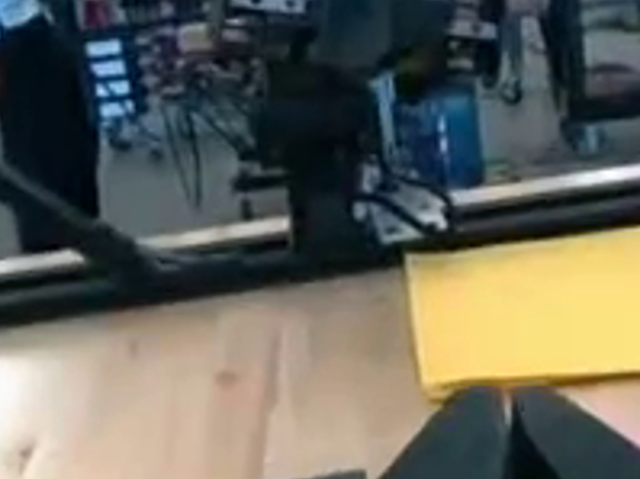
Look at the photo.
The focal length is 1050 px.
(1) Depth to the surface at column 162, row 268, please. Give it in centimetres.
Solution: 81.2cm
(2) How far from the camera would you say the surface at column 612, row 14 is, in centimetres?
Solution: 389.1cm
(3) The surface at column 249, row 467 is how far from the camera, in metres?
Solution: 0.523m
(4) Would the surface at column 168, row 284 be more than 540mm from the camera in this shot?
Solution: yes
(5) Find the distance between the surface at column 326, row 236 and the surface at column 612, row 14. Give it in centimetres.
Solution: 341.2cm
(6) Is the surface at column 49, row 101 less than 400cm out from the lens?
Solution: yes
